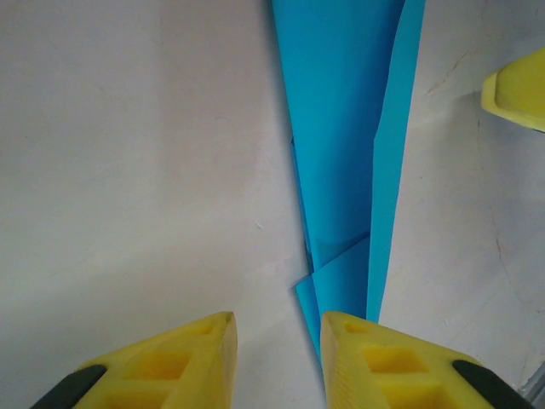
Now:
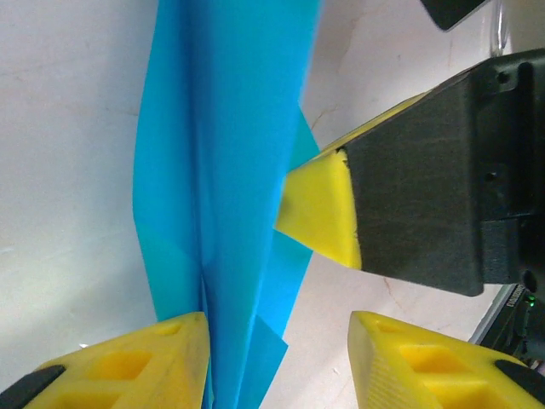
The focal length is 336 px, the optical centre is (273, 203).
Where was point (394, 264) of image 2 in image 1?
moved
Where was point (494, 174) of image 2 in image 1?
out of view
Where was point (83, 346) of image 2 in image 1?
[260, 229]
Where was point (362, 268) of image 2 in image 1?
moved
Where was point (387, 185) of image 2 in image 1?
out of view
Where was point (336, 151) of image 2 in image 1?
moved
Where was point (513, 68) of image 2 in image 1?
out of view
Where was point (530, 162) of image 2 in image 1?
out of view
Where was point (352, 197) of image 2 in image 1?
out of view
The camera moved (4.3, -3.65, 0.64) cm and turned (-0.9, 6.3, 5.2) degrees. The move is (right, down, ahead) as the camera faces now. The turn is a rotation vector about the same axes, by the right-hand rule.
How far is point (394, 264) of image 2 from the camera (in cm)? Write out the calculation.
In image 1: it moved, so can't triangulate
Estimated depth ≈ 9.2 cm
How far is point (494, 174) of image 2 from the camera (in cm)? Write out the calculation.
In image 1: out of view, so can't triangulate
Estimated depth ≈ 8.7 cm
